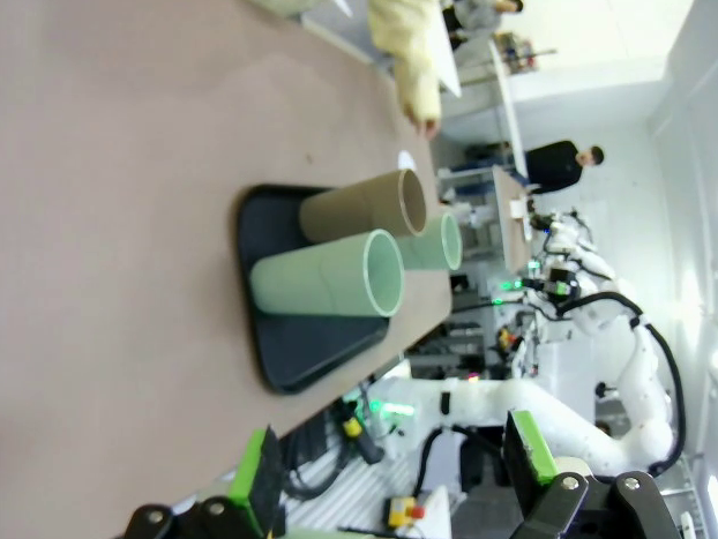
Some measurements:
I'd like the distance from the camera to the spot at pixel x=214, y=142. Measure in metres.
0.443 m
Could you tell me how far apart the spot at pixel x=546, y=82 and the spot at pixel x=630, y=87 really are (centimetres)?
81.1 cm
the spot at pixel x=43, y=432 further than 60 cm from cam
no
